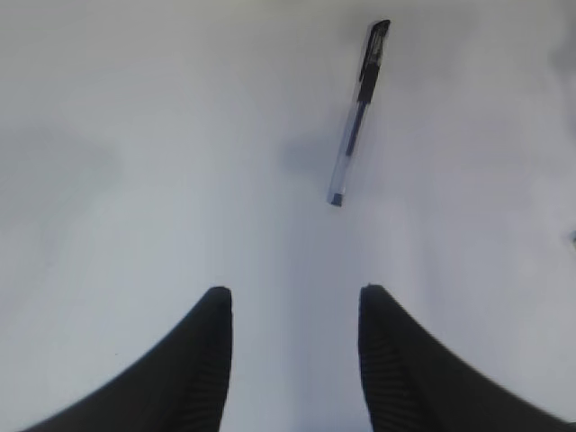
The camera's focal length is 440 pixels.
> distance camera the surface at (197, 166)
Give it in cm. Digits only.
32.1
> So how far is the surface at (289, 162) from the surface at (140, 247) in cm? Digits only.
12.2
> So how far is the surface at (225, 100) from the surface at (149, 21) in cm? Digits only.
7.8
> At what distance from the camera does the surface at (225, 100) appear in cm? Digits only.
32.8
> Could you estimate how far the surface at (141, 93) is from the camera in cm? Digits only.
31.9
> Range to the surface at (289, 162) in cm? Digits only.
33.2
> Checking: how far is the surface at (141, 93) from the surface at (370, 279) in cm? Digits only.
21.6
